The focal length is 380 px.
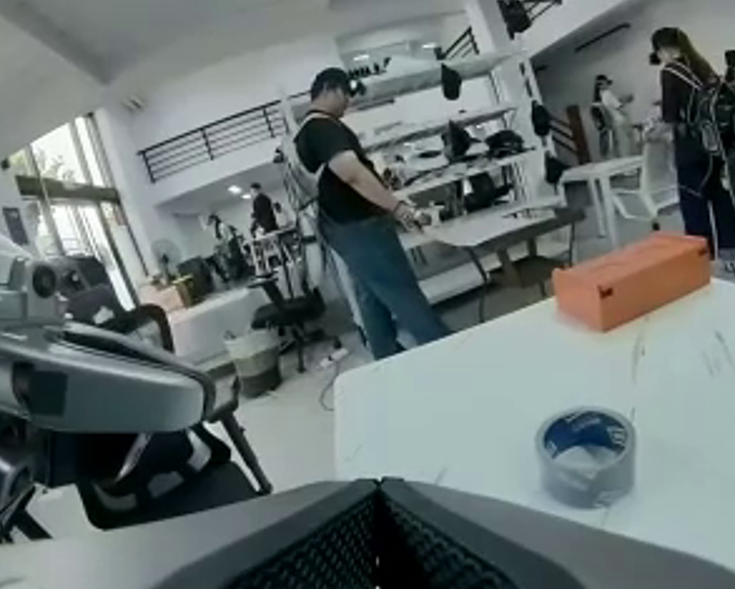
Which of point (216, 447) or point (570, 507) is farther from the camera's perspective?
point (216, 447)

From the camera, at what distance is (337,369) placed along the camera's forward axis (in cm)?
262.7

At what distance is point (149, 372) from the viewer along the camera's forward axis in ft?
0.507

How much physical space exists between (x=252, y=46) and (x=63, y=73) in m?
1.511

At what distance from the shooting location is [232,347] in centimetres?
261.8

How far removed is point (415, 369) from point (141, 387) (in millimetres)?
533

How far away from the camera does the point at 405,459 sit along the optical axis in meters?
0.428

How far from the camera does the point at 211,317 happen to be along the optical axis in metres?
3.526

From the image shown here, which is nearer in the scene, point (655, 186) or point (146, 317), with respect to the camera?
point (146, 317)

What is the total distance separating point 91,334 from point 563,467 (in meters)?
0.359

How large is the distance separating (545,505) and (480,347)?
14.14 inches

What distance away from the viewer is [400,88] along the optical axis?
9.406ft

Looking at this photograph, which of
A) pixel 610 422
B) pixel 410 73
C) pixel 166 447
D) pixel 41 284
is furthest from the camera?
pixel 410 73

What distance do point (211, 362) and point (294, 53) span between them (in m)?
4.080

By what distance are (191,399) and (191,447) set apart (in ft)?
3.753

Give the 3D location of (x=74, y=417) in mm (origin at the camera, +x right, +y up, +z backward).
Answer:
(-127, -53, -138)

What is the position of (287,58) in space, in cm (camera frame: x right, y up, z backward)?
(-109.7, 315.9, -458.5)

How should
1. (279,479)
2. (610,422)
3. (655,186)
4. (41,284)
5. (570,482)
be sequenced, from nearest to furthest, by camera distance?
(41,284) < (570,482) < (610,422) < (279,479) < (655,186)

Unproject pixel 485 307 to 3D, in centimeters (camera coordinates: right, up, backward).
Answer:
(80.8, -8.5, -252.3)

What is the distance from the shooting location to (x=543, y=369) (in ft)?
1.658

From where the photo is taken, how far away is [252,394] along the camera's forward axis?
2625 millimetres

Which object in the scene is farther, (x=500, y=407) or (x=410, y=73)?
(x=410, y=73)

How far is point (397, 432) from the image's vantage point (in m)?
0.489
